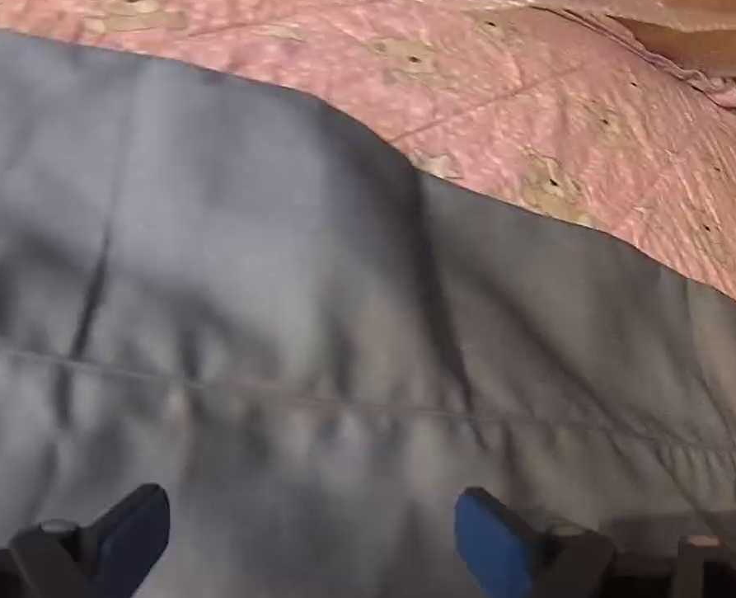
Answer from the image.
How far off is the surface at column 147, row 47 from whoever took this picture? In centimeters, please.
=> 27.8
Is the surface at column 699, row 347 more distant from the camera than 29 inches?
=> no
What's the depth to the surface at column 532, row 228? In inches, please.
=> 11.7
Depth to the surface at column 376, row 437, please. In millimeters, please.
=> 190
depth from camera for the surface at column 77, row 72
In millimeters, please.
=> 218
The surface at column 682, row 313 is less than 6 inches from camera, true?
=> no
